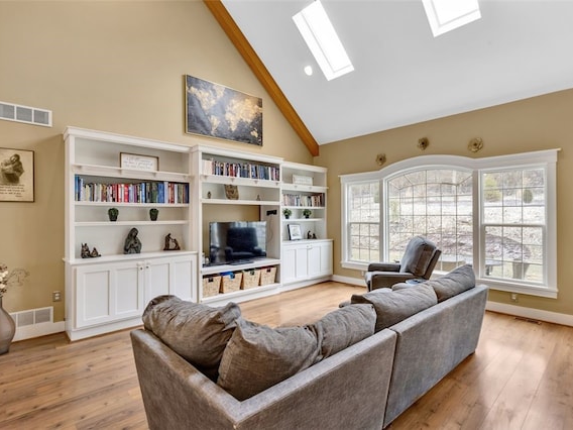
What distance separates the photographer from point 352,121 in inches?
217

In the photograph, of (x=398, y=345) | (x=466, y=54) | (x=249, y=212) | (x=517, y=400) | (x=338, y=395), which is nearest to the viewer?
(x=338, y=395)

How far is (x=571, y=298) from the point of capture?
3.61 m

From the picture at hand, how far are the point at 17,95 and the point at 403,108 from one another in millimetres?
4989

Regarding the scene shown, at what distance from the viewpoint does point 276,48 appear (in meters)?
4.95

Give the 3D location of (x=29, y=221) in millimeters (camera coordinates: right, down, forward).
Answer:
(-2809, 71, 3371)

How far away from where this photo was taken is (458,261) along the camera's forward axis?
460 cm

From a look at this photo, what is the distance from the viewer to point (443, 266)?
4.78m

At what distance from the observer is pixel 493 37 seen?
346cm

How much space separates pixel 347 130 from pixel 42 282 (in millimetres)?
5089

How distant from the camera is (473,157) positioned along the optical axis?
14.3 ft

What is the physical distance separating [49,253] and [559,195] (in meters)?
6.06

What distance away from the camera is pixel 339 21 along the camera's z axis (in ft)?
13.3

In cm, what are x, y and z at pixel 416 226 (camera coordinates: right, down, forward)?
(217, 19, 508)

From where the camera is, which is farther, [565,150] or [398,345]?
[565,150]

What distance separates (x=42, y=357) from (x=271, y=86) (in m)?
4.98

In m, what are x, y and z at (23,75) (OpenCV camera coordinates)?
(-2.83, -1.51, 3.32)

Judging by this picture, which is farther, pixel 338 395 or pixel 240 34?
pixel 240 34

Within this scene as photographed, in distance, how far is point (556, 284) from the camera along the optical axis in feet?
12.2

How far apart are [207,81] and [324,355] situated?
4571 millimetres

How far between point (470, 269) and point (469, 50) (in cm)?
268

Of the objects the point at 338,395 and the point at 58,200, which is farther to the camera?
the point at 58,200

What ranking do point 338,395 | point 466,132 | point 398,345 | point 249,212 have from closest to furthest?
point 338,395 → point 398,345 → point 466,132 → point 249,212
